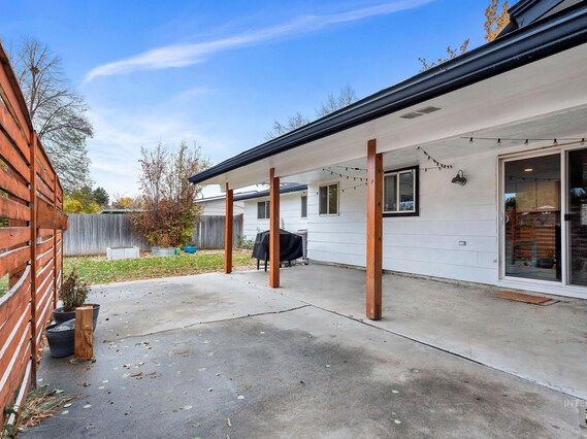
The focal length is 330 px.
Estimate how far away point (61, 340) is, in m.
2.84
